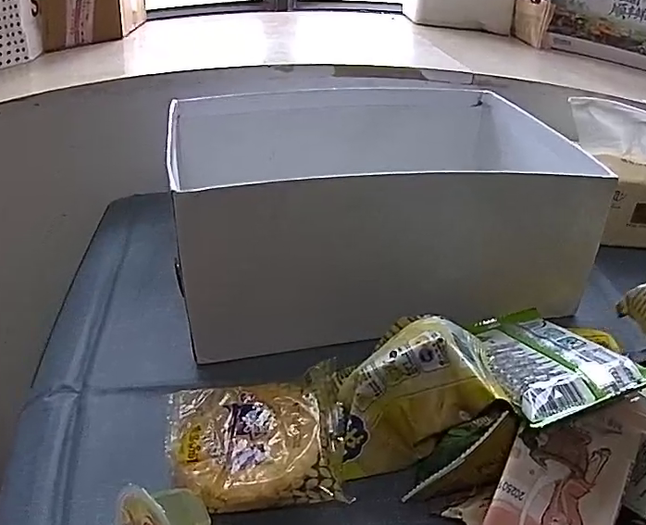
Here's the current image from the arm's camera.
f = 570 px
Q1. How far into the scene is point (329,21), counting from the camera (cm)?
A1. 86.2 centimeters, roughly.

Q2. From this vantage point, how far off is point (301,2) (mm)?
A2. Estimated at 1026 millimeters.

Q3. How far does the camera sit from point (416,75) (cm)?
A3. Looks like 55.9 centimeters.

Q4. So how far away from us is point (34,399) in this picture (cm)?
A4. 32.9 centimeters.

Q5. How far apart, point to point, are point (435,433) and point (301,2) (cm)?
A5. It's about 97.0 centimeters.

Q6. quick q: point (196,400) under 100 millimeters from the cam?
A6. No

